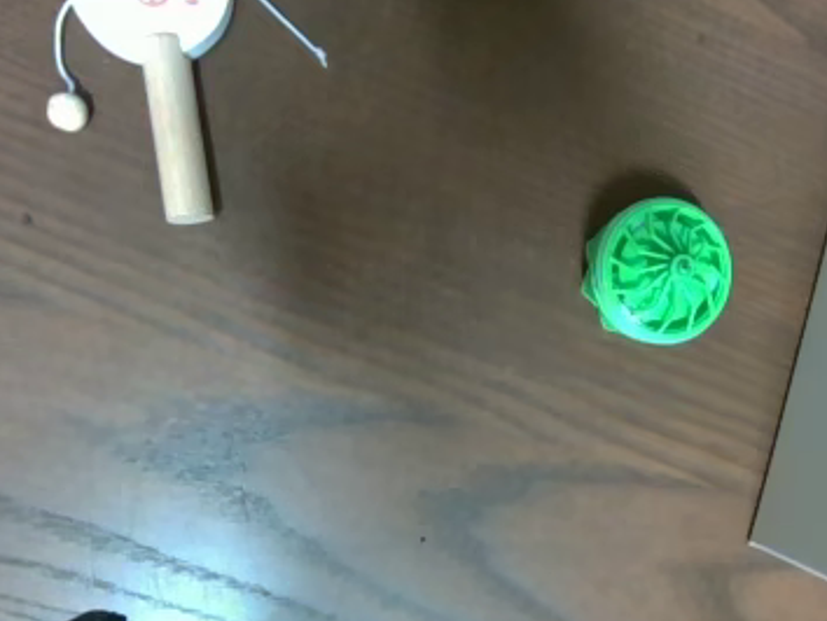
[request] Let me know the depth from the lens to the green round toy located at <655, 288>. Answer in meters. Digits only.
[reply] 0.264
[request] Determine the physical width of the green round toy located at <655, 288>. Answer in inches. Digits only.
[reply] 2.0
